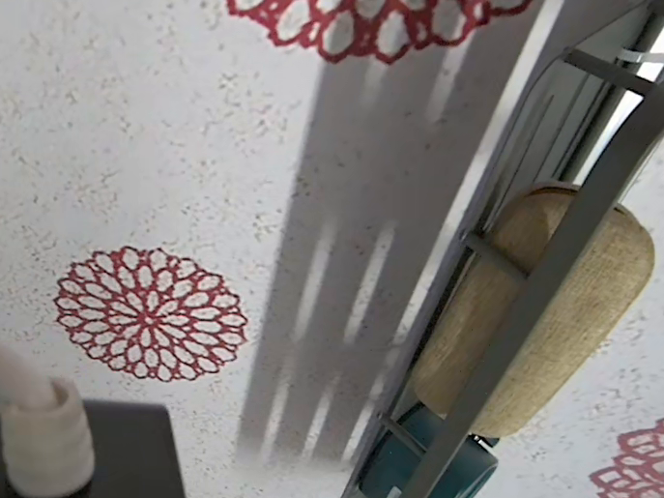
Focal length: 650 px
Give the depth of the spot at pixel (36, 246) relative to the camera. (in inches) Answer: Approximately 18.6in.
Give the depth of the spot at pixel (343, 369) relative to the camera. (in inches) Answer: Approximately 23.1in.
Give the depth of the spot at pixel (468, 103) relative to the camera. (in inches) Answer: Approximately 16.5in.
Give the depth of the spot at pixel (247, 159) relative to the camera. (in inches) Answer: Approximately 17.1in.
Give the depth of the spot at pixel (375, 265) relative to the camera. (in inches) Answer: Approximately 19.9in.
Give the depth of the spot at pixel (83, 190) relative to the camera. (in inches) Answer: Approximately 17.4in.
